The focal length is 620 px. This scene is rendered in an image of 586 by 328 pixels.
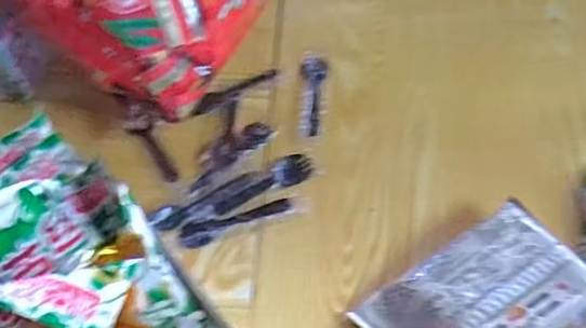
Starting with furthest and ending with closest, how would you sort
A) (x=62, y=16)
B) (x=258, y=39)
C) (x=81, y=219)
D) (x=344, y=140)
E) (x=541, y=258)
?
(x=258, y=39) > (x=344, y=140) > (x=62, y=16) > (x=541, y=258) > (x=81, y=219)

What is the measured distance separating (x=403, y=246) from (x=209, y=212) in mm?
188

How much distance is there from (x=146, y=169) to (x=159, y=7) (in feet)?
0.547

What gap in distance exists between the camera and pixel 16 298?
347mm

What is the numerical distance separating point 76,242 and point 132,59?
23.4cm

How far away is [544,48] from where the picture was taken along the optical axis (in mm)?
711

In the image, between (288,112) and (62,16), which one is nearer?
(62,16)

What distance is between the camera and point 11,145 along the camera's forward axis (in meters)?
0.403

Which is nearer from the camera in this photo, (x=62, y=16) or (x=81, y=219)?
(x=81, y=219)

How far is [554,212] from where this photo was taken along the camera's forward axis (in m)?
0.592

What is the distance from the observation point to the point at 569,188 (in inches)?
24.02

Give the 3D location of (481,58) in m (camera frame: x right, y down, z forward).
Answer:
(0.216, -0.121, 0.707)

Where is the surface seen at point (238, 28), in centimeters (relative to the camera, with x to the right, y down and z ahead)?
(-5.8, -14.3, 65.3)

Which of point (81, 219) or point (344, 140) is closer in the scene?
point (81, 219)

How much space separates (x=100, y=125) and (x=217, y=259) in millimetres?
224

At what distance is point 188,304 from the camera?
18.24 inches

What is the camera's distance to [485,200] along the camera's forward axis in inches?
23.50

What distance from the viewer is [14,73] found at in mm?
656

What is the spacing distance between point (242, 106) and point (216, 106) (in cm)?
2.8

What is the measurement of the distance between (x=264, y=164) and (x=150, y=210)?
0.401 feet

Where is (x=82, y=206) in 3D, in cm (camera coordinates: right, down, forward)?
(-14.8, 3.0, 43.4)

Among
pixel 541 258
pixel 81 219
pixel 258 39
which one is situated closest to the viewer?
pixel 81 219

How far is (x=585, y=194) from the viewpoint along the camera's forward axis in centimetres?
60.4
